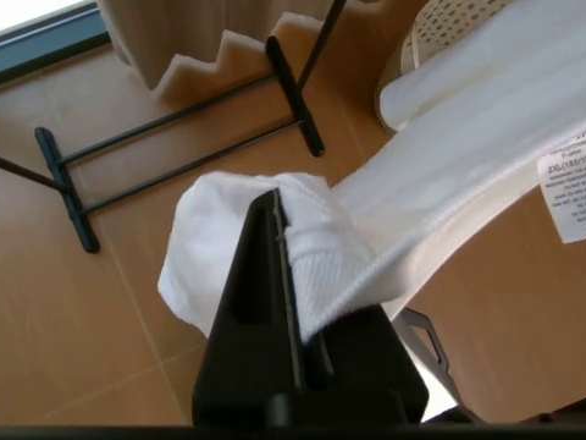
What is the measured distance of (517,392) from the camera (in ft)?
4.33

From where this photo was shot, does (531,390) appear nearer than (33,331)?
No

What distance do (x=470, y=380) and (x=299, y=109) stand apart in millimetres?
1010

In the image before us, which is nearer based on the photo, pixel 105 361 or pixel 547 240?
pixel 105 361

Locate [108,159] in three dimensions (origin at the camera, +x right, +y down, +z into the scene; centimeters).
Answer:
(-57.2, -18.7, 117.8)

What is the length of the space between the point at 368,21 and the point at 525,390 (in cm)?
129.6

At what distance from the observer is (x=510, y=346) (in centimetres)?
133.5

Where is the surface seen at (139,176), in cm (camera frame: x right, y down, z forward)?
(-47.5, -13.4, 118.9)

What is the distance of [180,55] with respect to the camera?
123.0 centimetres

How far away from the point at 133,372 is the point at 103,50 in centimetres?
99.7

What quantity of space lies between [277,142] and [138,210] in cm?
48.5

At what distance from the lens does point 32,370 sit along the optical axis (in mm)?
1095

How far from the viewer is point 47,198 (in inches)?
45.02

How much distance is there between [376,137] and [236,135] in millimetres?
455

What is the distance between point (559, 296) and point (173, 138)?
134.8cm

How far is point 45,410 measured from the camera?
3.579 ft

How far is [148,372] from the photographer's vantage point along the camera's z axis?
114.8 centimetres

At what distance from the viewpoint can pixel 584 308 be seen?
1385 mm

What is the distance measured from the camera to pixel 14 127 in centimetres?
113.7

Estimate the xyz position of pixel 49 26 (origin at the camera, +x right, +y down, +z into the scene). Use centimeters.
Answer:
(-72.2, -57.6, 110.7)
